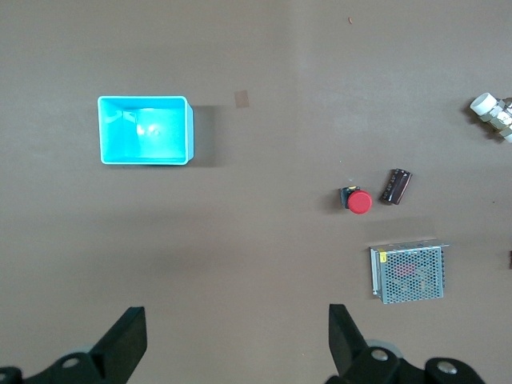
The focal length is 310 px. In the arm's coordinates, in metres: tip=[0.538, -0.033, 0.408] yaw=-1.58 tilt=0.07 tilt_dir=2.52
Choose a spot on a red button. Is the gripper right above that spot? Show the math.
Red button: at (360, 202)
Going straight down, the gripper lands at: (261, 197)
Offset right in the picture ~ 0.161 m
Offset up in the picture ~ -0.001 m
Picture right, in the arm's axes = (cos(yaw), sin(yaw)) = (cos(-1.58), sin(-1.58)) = (-0.009, -1.000)
Picture up, in the arm's axes = (-sin(yaw), cos(yaw)) = (1.000, -0.009)
Move = offset right * picture right + offset up * picture up = 0.161 * (-0.009, -1.000) + (-0.001) * (1.000, -0.009) = (-0.002, -0.161) m
Target = tip + move = (0.538, -0.033) + (-0.002, -0.161) = (0.536, -0.194) m
Distance to move = sqrt((-0.002)**2 + (-0.161)**2) = 0.161 m
Lined up (within 0.02 m)? 0.161 >= 0.02, so no
